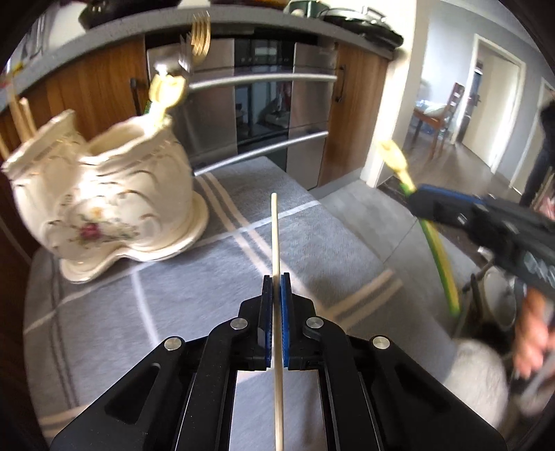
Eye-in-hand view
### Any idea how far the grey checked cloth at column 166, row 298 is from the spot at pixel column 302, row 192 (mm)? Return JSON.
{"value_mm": 194}

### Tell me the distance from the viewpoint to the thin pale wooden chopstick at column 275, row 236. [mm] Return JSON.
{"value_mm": 155}

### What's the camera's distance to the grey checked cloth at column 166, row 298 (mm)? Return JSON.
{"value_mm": 158}

